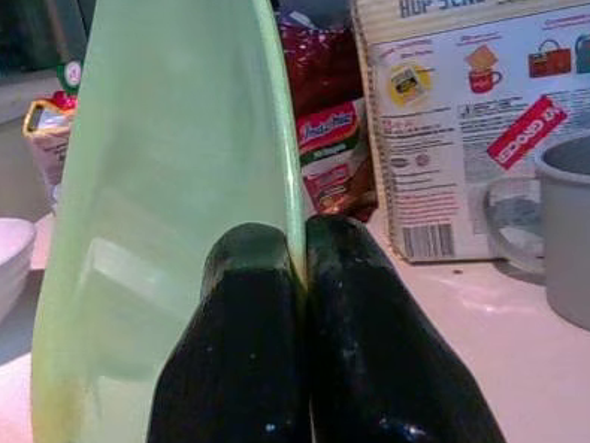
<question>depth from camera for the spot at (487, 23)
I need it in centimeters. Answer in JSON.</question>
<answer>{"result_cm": 32.0}</answer>
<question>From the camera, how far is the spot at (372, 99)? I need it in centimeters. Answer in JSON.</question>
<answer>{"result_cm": 36.4}</answer>
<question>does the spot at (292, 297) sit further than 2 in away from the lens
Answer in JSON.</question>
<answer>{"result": true}</answer>
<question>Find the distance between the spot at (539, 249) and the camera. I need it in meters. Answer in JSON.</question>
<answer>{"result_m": 0.357}</answer>
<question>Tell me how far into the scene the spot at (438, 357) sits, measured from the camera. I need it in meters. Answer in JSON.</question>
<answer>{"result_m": 0.065}</answer>
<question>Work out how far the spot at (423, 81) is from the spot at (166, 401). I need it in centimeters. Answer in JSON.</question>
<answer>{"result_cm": 30.8}</answer>
